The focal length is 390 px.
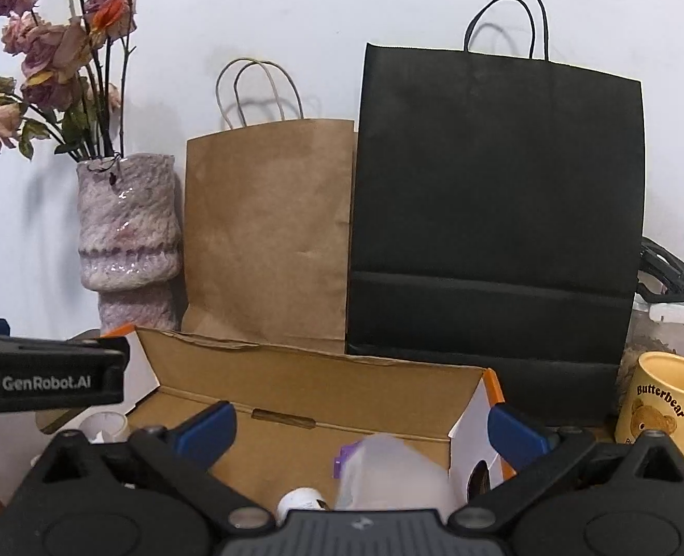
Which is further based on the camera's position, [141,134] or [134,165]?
[141,134]

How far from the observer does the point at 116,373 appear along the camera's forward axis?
13.3cm

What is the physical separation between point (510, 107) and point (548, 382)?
9.31 inches

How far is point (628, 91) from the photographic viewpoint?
0.234 meters

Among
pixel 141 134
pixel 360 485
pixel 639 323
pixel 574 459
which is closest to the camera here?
pixel 574 459

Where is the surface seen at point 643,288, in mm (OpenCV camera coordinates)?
(262, 2, 261)

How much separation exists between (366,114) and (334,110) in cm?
12.2

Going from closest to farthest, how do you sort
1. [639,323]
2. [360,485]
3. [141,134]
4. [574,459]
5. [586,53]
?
[574,459]
[360,485]
[639,323]
[586,53]
[141,134]

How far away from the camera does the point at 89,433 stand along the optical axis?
0.236 meters

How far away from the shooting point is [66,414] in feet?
0.775

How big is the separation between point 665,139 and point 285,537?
1.712 ft

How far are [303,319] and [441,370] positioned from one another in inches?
5.97

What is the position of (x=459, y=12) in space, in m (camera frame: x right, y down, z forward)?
(0.126, -0.305, 0.347)

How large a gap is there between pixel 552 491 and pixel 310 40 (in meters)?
0.469

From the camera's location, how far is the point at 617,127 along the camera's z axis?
244mm

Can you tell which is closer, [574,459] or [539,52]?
[574,459]

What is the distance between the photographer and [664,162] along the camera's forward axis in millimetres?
325

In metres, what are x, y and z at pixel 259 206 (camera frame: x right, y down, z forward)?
(-0.083, -0.072, 0.378)

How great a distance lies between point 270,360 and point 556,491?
0.269 metres

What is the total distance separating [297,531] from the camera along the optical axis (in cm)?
5.0

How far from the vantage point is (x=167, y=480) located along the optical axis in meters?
0.063

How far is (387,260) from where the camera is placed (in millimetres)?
313
